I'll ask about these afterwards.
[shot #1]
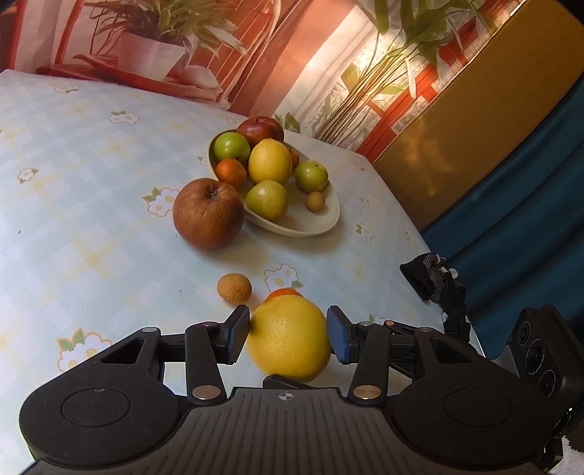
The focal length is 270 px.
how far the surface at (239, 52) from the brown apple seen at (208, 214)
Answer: The surface at (239, 52) and the brown apple seen at (208, 214) sit about 42.4 centimetres from each other.
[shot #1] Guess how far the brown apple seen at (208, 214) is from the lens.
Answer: The brown apple seen at (208, 214) lies at roughly 21.3 centimetres from the camera.
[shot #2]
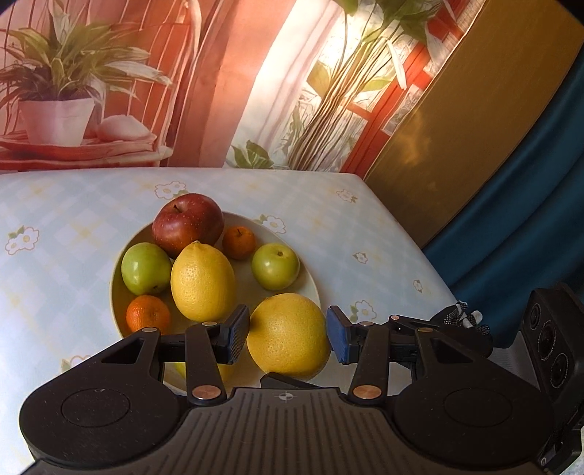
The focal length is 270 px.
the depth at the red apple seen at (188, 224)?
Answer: The depth of the red apple seen at (188, 224) is 22.1 centimetres.
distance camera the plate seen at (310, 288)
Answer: The camera sees the plate seen at (310, 288) at a depth of 27.8 centimetres.
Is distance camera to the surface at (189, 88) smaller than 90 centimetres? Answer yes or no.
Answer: yes
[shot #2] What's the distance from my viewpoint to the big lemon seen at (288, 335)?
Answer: In camera coordinates, the big lemon seen at (288, 335) has a depth of 13.7 centimetres.
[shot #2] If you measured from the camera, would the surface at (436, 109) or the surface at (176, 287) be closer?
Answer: Of the surface at (436, 109) and the surface at (176, 287), the one in front from the camera's view is the surface at (176, 287).
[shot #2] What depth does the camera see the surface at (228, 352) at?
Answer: Along the camera's viewing axis, the surface at (228, 352) is 9.7 centimetres out.
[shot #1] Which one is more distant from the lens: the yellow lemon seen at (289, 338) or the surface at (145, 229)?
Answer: Of the yellow lemon seen at (289, 338) and the surface at (145, 229), the one sitting further away is the surface at (145, 229).
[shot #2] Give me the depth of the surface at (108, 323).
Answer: The scene depth at the surface at (108, 323) is 19.2 centimetres.
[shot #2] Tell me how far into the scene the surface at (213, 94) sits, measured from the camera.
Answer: The surface at (213, 94) is at a depth of 38.3 centimetres.
